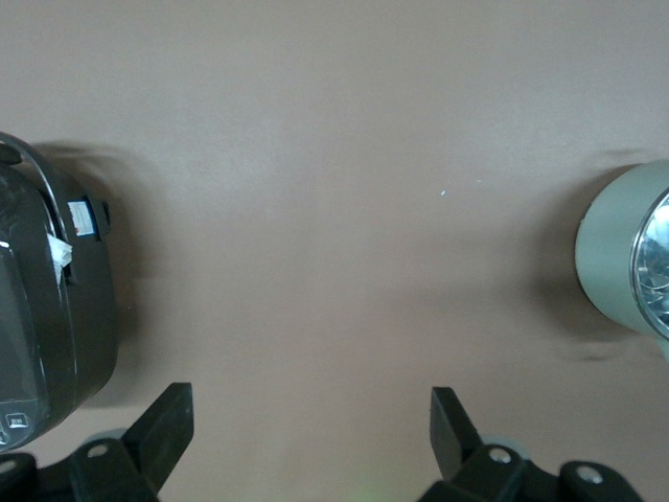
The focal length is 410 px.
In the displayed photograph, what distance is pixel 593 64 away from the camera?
573 mm

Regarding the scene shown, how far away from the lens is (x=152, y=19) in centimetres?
57.0

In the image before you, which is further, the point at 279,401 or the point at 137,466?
the point at 279,401

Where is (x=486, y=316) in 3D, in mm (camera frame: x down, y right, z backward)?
(95, 232, -630)

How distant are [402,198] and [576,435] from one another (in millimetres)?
484

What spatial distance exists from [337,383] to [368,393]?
0.175 ft

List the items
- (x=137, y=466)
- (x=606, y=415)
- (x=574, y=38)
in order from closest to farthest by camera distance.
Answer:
(x=137, y=466) → (x=574, y=38) → (x=606, y=415)

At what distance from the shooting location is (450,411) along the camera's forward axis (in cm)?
13.1

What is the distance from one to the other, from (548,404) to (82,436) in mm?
768

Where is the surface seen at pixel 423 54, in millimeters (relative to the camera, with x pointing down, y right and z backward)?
(-286, 123, -574)

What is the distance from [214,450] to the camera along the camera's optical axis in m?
0.670

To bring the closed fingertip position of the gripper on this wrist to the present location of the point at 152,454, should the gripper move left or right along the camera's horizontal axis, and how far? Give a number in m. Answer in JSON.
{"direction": "left", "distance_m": 0.045}

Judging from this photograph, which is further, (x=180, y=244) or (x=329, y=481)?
(x=329, y=481)

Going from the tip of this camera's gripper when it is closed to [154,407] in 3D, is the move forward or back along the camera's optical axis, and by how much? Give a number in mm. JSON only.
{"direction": "back", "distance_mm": 29}

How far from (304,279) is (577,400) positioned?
481mm

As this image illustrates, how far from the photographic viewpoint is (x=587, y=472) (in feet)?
0.319

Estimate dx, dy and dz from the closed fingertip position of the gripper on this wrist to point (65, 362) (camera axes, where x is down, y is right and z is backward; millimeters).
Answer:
(65, -314, -313)

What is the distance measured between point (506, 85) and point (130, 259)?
61.8 cm

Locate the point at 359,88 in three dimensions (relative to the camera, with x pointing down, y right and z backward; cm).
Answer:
(-24.1, 3.1, -58.2)

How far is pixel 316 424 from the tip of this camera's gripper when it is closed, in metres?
0.541

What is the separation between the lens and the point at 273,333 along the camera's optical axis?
638 millimetres

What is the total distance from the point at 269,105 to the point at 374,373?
441mm

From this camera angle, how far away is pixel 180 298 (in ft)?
2.070

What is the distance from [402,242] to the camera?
614 mm

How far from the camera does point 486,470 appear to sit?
99 millimetres

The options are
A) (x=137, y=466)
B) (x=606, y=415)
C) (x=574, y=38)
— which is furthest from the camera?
(x=606, y=415)

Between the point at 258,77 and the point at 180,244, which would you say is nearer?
the point at 258,77
